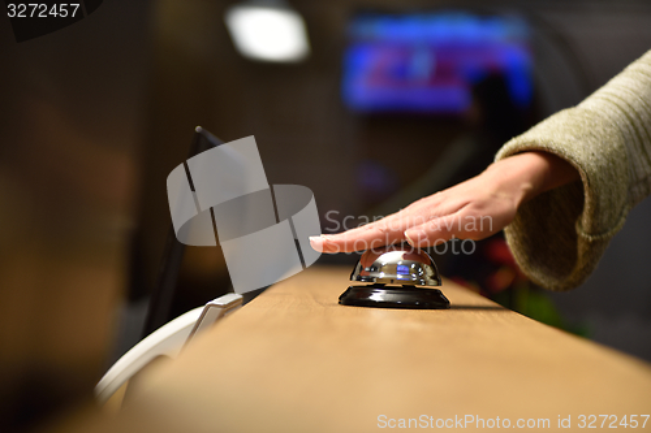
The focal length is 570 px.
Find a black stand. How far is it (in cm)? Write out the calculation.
Location: (393, 297)
Endpoints: (339, 297), (448, 301)
Size in the image = √((448 − 339)² + (301 − 297)²) = 109 px
True size ≈ 8.4 cm
Distance = focal length × true size / size in the image = 570 × 8.4 / 109 = 43.9 cm
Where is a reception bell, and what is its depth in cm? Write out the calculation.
Location: (396, 280)
Endpoints: (350, 280), (440, 281)
Size in the image = √((440 − 350)² + (281 − 280)²) = 90 px
True size ≈ 7.1 cm
Distance = focal length × true size / size in the image = 570 × 7.1 / 90 = 45.0 cm
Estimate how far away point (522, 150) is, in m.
0.529
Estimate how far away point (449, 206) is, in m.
0.489
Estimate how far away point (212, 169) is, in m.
0.581
